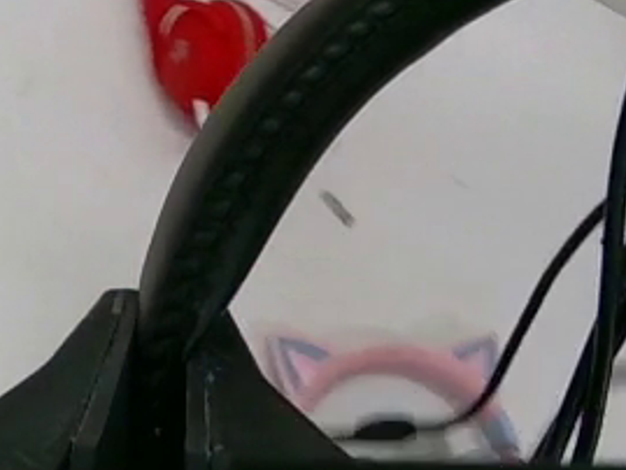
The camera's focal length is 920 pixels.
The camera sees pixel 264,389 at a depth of 10 centimetres.
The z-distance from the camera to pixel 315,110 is 11 centimetres.
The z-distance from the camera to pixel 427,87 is 75 centimetres.
